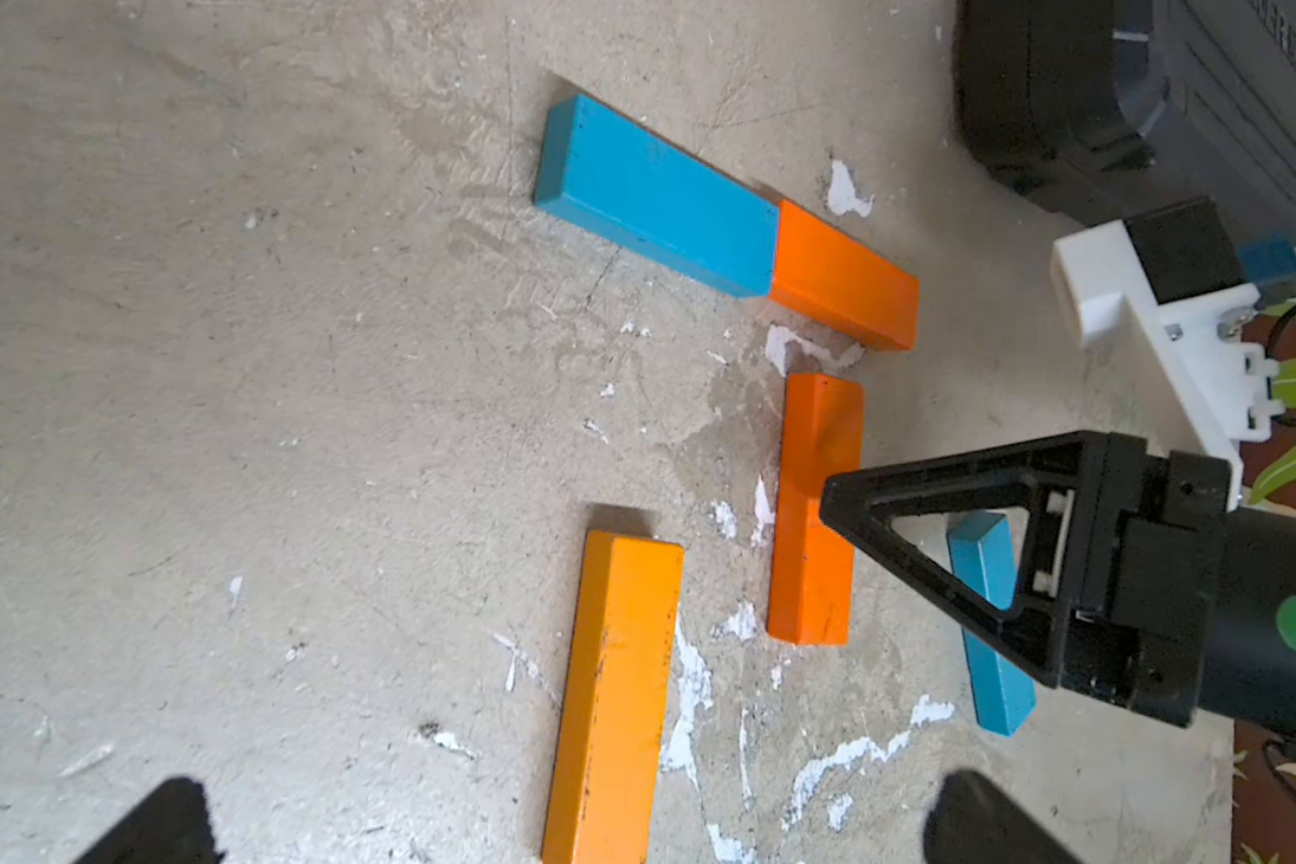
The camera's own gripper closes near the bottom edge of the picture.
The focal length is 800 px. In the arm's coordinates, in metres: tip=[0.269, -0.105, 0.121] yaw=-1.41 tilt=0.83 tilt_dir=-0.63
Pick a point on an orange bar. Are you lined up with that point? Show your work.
Orange bar: pixel (843, 278)
Going straight down, the gripper lands at: (284, 639)
Offset right in the image: about 0.193 m
Offset up in the image: about 0.097 m
Image right, in the arm's axes = (cos(yaw), sin(yaw)) = (cos(-1.41), sin(-1.41)) = (0.160, -0.987)
Image up, in the arm's axes = (-sin(yaw), cos(yaw)) = (0.987, 0.160)
Move = offset right * image right + offset up * image up = 0.193 * (0.160, -0.987) + 0.097 * (0.987, 0.160) = (0.127, -0.175) m
Target = tip + move = (0.269, -0.105) + (0.127, -0.175) = (0.396, -0.280) m
Distance to move = sqrt(0.127^2 + (-0.175)^2) = 0.216 m
Lined up (within 0.02 m)? 0.216 >= 0.02, so no
